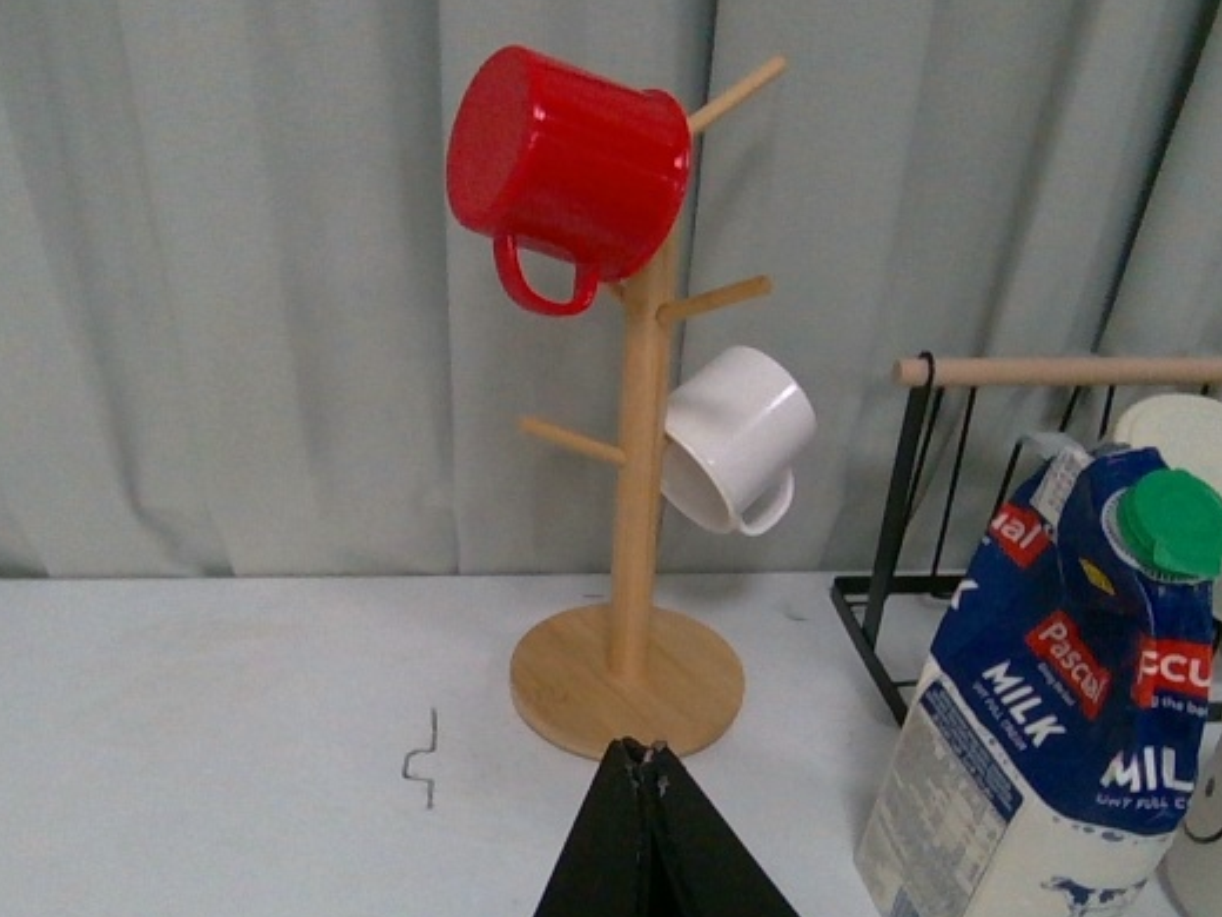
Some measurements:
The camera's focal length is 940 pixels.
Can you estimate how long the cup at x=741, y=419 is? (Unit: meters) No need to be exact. 0.09 meters.
